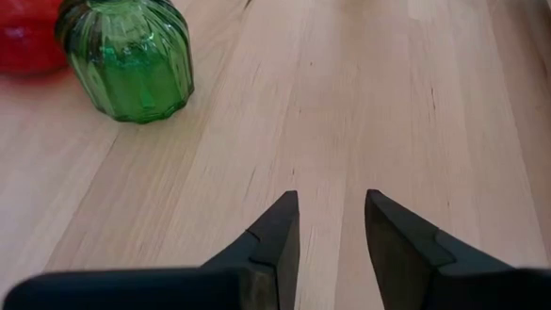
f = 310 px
fingertips to the ribbed green vase located at (127, 55) under 7 cm? True or false? -> false
In this picture, how far from the camera is the red vase located at (27, 27)? A rough figure will do. -> It's 17 cm away.
Please report the left/right offset of the red vase located at (27, 27) from the gripper. A rough figure will do. -> Approximately 16 cm left.
From the wrist camera's point of view, how high or low is the red vase located at (27, 27) relative to the gripper's aim? A rough figure will do. -> Nudge it 6 cm up.
